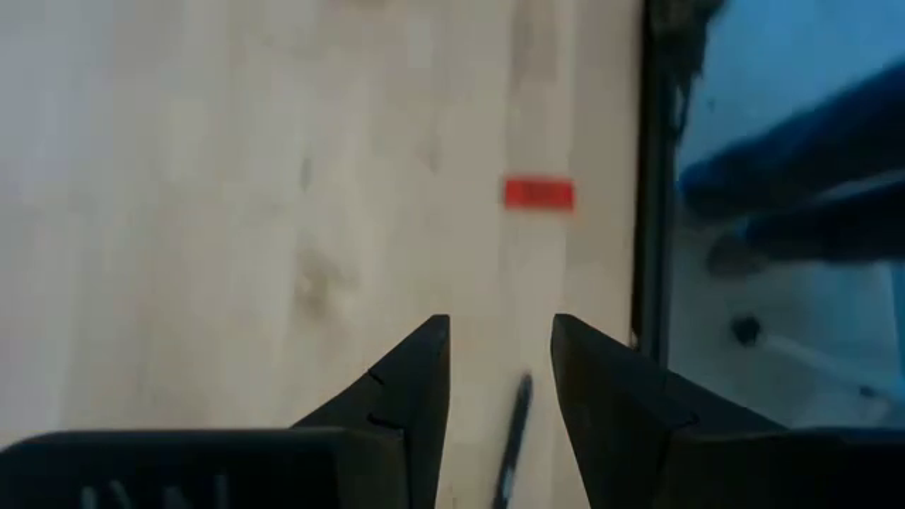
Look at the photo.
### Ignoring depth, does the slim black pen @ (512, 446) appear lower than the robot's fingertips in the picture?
Yes.

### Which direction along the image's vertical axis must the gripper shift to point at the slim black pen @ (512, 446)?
Down.

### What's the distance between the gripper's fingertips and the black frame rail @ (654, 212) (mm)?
~260 millimetres.

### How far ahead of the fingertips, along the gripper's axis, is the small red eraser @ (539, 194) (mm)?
~222 millimetres.

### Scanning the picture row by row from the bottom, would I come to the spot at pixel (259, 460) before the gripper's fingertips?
Yes.

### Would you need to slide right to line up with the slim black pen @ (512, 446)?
Yes.

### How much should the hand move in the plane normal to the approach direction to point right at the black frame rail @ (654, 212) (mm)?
Right 130 millimetres, down 25 millimetres.

